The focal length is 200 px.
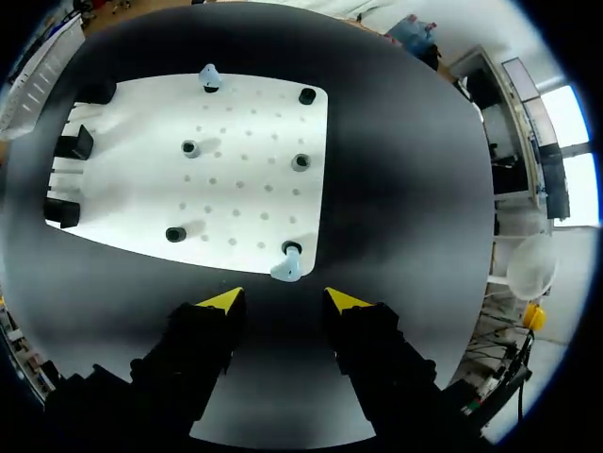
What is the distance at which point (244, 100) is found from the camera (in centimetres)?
13.7

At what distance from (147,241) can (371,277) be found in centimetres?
18.6

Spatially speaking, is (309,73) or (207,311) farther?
(309,73)

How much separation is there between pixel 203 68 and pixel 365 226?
213mm

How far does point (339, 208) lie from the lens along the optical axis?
157mm

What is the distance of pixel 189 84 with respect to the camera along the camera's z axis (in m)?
0.127

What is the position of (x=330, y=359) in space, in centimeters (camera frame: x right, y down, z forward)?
(3.7, 13.1, 15.2)

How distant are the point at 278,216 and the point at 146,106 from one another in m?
0.154

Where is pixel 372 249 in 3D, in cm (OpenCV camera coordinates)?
(7.1, 2.6, 16.3)

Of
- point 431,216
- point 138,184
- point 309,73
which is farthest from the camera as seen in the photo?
point 431,216

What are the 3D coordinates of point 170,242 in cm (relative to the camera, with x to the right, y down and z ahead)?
(-8.6, 1.6, 12.4)

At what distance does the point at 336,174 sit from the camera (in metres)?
0.158

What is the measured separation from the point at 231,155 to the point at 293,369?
0.619ft

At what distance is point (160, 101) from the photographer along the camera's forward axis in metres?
0.122

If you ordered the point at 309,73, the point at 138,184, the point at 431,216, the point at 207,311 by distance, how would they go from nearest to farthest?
the point at 207,311, the point at 138,184, the point at 309,73, the point at 431,216

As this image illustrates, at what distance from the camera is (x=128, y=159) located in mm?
116

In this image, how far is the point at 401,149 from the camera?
17.5 centimetres

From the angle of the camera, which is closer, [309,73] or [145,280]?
[145,280]

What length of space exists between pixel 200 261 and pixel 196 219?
1.18 inches

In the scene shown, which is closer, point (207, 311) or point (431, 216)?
point (207, 311)

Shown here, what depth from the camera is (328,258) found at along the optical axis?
0.154 meters

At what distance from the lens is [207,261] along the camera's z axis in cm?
12.9

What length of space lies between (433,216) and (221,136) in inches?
8.86
